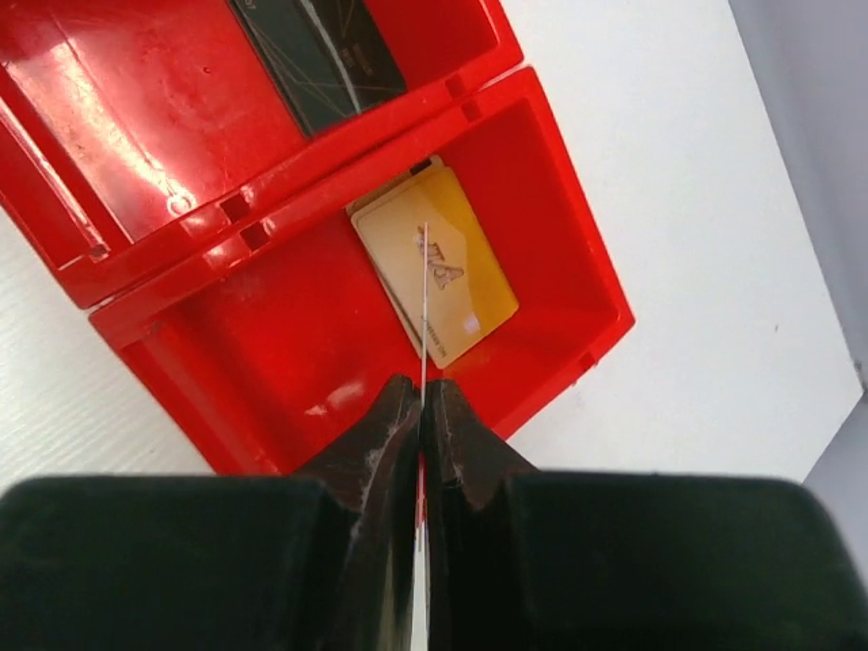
Q: After a pan to centre the red plastic bin at (266, 339) that stops halfway, on which side of centre does the red plastic bin at (266, 339) remain, right or left?
A: left
Q: Which side of the black card at (323, 50) needs a block so the gold card at (471, 299) can't slide sideways into it, left or right, from the camera's view?
A: right
Q: Would moving the gold card at (471, 299) rightward in the camera view bring it horizontally closer to the black card at (323, 50)?
A: no
Q: If the red plastic bin at (266, 339) were knocked straight sideways toward the farther of the photo's left and right edges, which edge would it head for, right or left?
A: right
Q: If pixels are streamed from the bottom row upward, does the black card at (323, 50) arrive before the gold card at (471, 299)?
A: no
